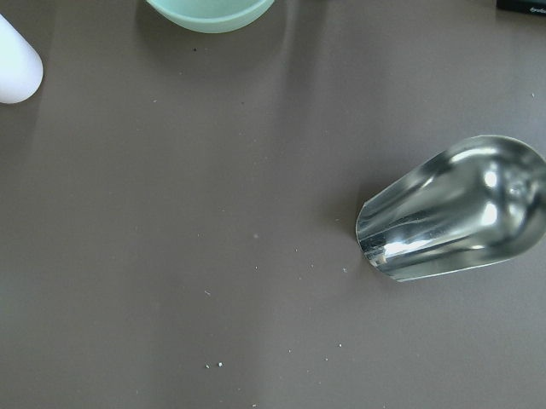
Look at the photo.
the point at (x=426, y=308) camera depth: 33.4 cm
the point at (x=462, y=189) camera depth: 31.2 cm
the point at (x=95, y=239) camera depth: 34.4 cm
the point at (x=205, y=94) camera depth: 35.1 cm
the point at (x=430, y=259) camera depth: 31.8 cm
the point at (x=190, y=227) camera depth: 34.3 cm
